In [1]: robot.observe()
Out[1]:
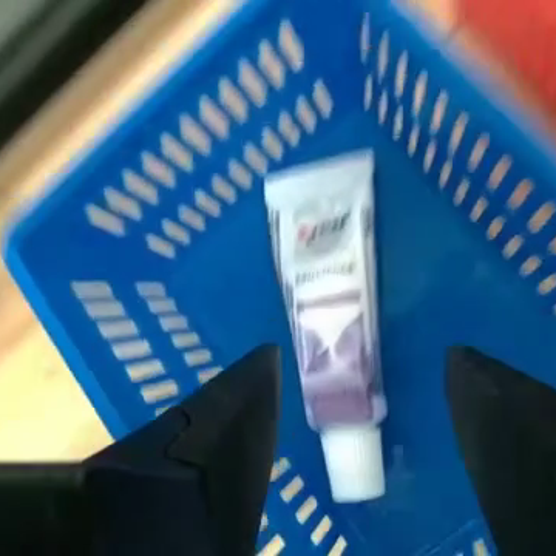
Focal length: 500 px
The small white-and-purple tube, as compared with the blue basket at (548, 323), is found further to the left in the image.
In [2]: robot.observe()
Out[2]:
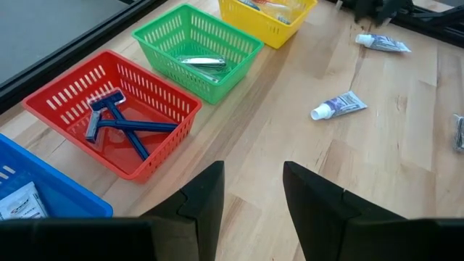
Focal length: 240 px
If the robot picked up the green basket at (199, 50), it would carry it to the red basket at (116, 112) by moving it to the left in the frame.
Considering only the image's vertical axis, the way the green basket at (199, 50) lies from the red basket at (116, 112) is up.
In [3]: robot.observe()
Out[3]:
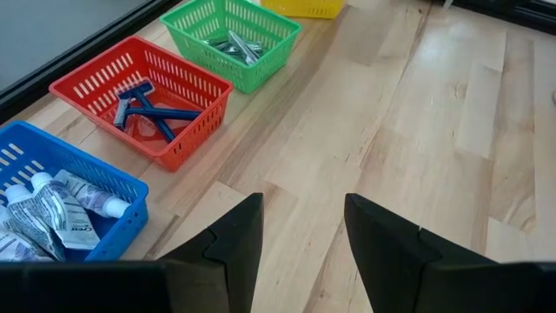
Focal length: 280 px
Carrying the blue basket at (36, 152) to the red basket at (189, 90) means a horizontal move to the right in the frame.
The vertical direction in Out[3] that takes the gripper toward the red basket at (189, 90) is up.
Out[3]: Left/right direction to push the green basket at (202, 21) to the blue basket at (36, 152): left.
